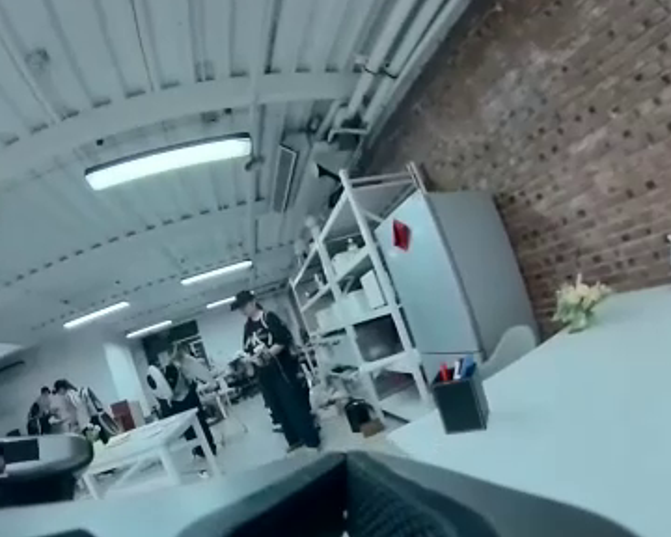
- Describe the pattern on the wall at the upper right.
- The wall has a pattern of reddish-brown bricks with scattered darker ones.
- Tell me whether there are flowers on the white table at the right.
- Yes, a small bunch of pale flowers is on the white table.
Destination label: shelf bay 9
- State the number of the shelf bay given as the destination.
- The destination is shelf bay 9.
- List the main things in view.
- In view are several people, white tables, a white shelving unit, a refrigerator-like cabinet, a dark pen holder, flowers, a chair and ceiling lights.
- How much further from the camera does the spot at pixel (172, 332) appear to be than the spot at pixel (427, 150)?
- around 2.51 metres
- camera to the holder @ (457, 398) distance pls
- around 0.50 metres
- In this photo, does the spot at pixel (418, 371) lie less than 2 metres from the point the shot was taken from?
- yep
